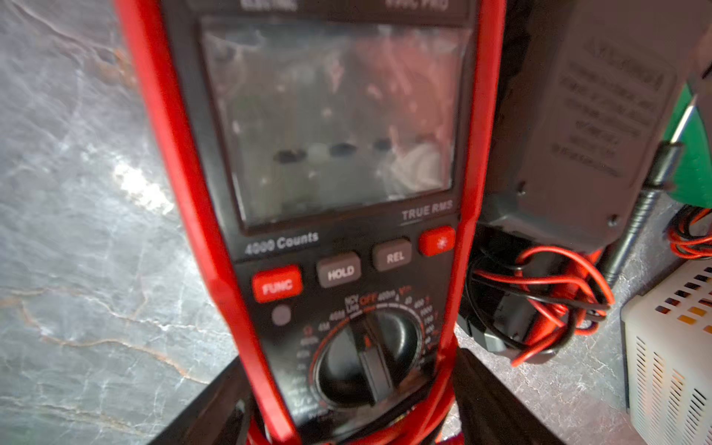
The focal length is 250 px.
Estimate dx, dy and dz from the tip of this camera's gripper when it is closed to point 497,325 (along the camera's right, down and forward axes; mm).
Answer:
(67, -5, 22)

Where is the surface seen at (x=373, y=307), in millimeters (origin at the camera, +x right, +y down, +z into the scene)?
(6, 24, 72)

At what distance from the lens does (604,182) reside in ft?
0.26

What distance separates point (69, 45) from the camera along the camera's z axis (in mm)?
74

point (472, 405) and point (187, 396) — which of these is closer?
point (472, 405)

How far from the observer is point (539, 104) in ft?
0.24

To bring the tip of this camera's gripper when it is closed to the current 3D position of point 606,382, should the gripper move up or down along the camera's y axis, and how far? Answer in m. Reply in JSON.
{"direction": "down", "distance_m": 0.127}

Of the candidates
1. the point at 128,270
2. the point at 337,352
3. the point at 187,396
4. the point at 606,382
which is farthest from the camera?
the point at 606,382

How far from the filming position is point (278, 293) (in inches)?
2.39

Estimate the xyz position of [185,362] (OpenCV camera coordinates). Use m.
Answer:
(-0.083, 0.066, 0.124)

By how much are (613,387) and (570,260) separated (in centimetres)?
34.4

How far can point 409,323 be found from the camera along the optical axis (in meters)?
0.08

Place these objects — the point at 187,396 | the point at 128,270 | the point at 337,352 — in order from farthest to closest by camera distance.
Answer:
the point at 187,396 > the point at 128,270 > the point at 337,352

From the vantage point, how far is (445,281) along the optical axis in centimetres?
7.8

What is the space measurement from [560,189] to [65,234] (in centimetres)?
16.9

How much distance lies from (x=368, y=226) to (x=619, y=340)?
35.6cm

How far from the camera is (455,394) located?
92mm

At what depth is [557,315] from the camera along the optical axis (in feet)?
0.37

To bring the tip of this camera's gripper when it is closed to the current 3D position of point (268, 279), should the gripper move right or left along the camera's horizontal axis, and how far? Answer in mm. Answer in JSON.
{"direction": "left", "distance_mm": 20}

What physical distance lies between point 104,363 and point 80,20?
12.6 centimetres

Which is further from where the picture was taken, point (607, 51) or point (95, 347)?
point (95, 347)

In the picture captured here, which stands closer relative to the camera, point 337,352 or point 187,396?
point 337,352

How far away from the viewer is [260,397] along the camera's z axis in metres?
0.07

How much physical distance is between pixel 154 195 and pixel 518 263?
153mm

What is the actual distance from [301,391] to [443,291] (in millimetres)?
51

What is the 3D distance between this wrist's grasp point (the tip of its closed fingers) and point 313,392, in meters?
0.03

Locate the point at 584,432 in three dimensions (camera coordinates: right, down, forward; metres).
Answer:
(0.311, 0.266, 0.336)
